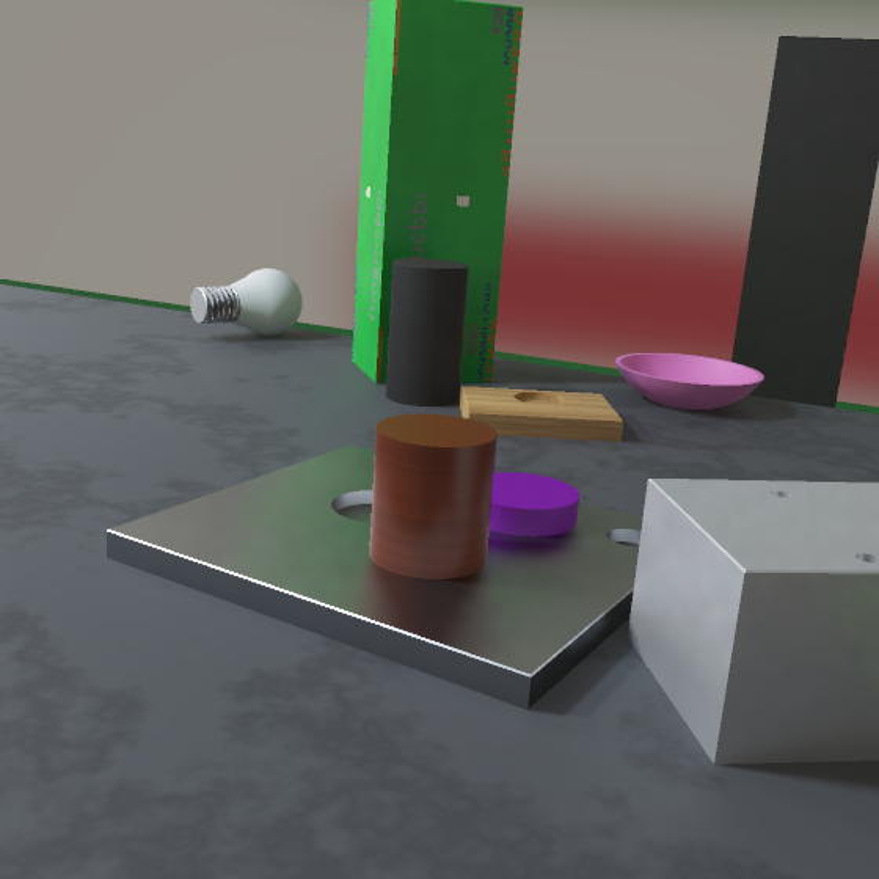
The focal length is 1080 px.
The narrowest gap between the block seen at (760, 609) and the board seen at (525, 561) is 5 mm.
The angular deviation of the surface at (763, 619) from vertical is 0°.
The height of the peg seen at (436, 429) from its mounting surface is 45 mm.
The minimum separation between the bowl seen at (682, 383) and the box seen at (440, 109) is 75 mm.
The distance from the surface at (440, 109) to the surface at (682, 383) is 211 mm.
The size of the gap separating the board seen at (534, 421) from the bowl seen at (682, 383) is 31 mm.
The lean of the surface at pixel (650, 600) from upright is 0°.
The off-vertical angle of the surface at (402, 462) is 0°.
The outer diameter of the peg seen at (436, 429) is 40 mm.
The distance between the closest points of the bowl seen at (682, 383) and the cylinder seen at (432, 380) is 100 mm.
